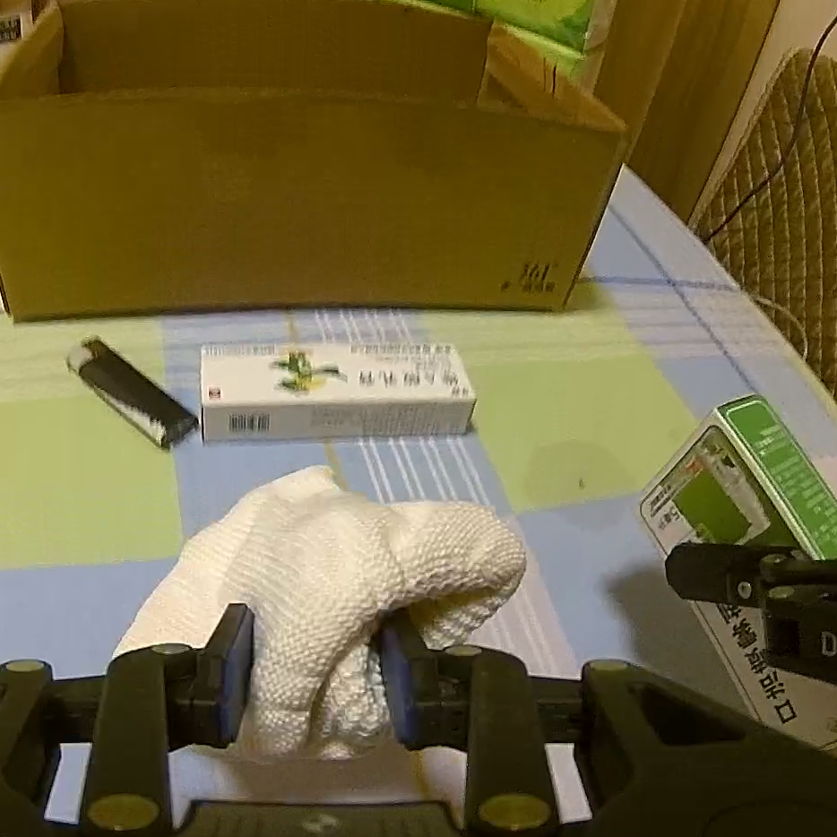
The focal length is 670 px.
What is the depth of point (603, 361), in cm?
37.8
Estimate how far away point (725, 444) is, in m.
0.179
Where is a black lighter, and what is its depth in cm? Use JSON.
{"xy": [131, 396], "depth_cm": 30.7}
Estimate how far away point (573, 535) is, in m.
0.293
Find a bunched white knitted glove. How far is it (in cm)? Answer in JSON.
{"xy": [356, 553], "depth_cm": 13.9}
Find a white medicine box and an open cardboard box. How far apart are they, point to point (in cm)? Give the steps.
White medicine box: at (338, 391), depth ≈ 29.8 cm
Open cardboard box: at (293, 185), depth ≈ 30.4 cm
Difference across the image ≈ 10.4 cm
Depth difference = 30.4 - 29.8 = 0.6 cm
Straight-line distance = √(difference across the image² + depth difference²) = √(10.4² + 0.6²) = 10.4 cm
